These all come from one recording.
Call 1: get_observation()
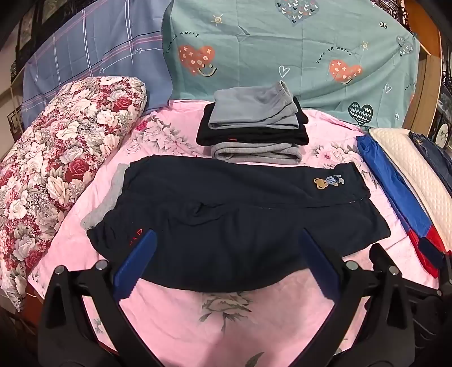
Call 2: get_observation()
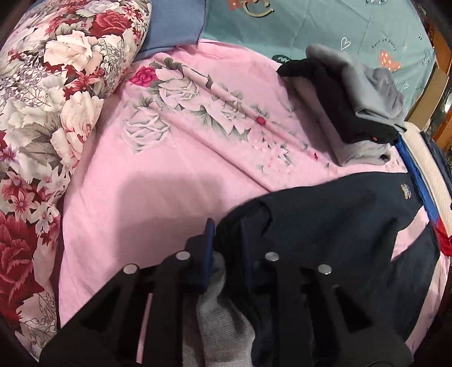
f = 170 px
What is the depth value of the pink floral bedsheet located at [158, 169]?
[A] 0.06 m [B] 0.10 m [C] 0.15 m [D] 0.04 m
[C]

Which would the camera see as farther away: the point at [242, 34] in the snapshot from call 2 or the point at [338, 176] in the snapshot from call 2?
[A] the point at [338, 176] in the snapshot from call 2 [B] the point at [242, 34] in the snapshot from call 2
[B]

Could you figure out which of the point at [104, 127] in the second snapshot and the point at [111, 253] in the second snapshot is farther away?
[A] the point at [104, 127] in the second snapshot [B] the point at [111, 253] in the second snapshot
[A]

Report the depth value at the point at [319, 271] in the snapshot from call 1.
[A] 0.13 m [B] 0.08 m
[B]

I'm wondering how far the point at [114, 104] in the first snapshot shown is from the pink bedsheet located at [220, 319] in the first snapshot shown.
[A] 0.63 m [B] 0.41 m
[A]

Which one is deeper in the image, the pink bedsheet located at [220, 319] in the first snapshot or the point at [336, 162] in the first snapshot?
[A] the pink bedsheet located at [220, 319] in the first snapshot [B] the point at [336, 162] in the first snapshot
[B]

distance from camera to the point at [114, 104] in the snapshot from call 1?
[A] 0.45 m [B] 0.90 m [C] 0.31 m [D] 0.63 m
[A]

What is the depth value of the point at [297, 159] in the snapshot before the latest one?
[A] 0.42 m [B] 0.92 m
[A]

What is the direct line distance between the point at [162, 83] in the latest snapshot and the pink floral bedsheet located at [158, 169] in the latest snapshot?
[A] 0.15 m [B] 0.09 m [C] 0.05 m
[A]

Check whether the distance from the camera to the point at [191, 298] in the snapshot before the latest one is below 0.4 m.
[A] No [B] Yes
[B]

